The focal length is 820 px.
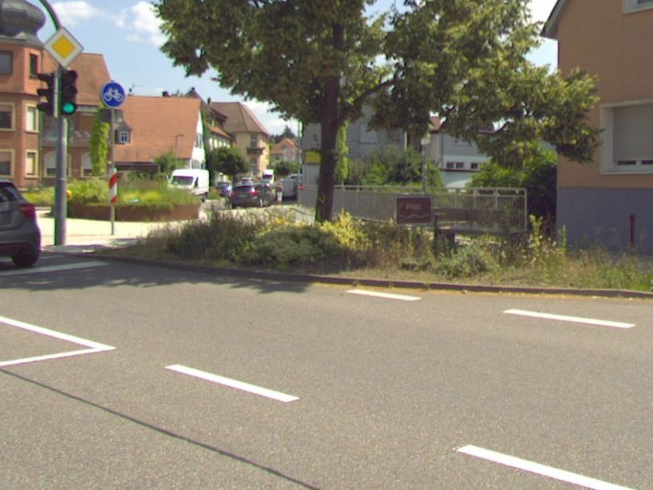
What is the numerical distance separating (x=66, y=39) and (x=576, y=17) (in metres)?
10.7

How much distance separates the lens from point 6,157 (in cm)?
5269

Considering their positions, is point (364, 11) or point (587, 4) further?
point (587, 4)

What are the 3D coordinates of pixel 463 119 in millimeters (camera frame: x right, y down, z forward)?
(2248, -1987, 13005)

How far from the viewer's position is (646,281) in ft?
35.8

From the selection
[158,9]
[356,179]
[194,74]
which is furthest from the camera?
[356,179]

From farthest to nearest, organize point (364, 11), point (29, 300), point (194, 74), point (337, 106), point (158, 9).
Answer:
point (194, 74), point (337, 106), point (158, 9), point (364, 11), point (29, 300)

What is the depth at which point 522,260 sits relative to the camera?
11994 mm

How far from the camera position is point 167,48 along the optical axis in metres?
16.5

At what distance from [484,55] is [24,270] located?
8.25 meters

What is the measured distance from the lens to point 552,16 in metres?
17.5

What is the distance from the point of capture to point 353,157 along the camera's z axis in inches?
2352

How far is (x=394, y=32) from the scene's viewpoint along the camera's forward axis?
44.7 ft

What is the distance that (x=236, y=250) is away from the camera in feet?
43.0

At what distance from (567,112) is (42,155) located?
47869 mm

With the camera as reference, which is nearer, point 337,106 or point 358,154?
point 337,106

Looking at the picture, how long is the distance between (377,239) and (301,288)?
1732 millimetres

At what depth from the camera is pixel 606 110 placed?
16.6 meters

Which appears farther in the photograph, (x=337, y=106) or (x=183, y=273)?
(x=337, y=106)

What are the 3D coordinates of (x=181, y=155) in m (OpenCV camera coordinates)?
(-13.28, -8.19, 77.85)

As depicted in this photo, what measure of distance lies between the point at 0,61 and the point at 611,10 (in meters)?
50.4

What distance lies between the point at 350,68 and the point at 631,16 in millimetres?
6914

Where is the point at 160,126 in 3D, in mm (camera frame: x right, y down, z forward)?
(-15583, -11046, 79421)
